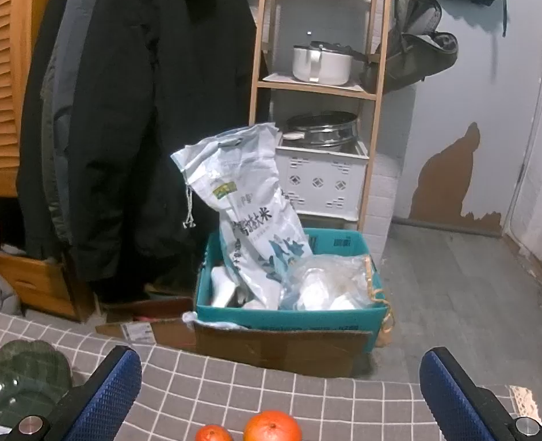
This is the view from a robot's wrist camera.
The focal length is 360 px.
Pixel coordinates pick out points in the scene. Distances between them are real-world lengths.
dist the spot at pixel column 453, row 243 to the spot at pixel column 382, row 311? That's roughly 1.208 m.
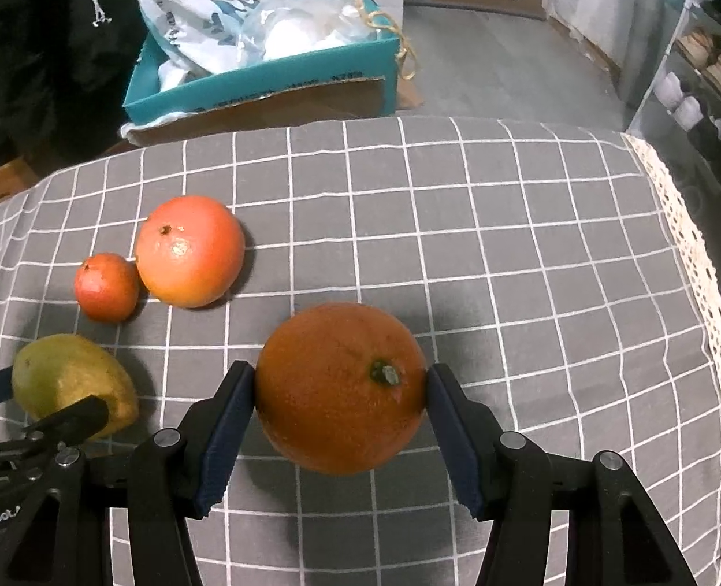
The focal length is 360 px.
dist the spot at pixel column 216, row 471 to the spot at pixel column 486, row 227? That's roughly 0.208 m.
